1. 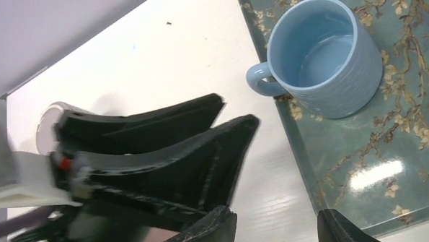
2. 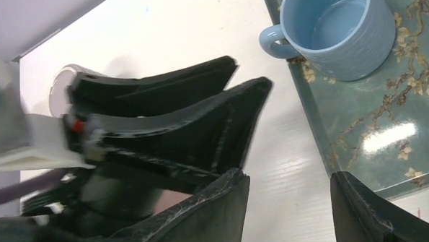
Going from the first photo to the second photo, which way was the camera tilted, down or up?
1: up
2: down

2

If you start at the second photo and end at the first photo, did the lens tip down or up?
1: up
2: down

1

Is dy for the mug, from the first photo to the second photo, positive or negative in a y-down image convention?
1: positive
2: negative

2

